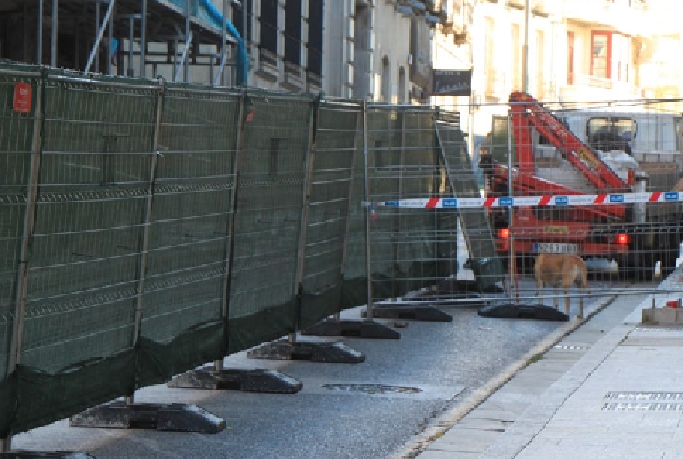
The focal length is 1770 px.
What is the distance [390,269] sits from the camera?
619 inches

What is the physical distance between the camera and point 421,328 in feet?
51.9

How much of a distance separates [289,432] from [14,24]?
13.0 meters

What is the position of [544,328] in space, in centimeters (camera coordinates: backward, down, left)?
(-1596, 89, -183)

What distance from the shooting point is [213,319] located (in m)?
10.8

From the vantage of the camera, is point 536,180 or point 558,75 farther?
point 558,75

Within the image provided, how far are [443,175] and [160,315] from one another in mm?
7556

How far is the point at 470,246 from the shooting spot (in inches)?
672

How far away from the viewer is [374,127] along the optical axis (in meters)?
15.0

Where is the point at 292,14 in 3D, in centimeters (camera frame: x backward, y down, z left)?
(-3255, -393, 89)

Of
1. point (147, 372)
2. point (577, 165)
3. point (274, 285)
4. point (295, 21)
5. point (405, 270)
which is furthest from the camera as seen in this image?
point (295, 21)

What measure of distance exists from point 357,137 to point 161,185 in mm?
5133

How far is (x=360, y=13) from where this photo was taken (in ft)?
132

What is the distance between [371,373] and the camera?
12596 millimetres

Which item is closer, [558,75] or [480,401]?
[480,401]

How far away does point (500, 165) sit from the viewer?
58.1 ft

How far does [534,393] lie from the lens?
37.9 ft

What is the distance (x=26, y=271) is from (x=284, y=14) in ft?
79.5

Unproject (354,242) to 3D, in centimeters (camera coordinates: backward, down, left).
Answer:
(-1475, 11, -11)

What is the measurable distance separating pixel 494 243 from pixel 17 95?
9.94 meters

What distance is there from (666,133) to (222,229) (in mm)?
14017

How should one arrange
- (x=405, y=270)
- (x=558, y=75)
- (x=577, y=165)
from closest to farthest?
1. (x=405, y=270)
2. (x=577, y=165)
3. (x=558, y=75)

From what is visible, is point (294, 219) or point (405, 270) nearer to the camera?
point (294, 219)
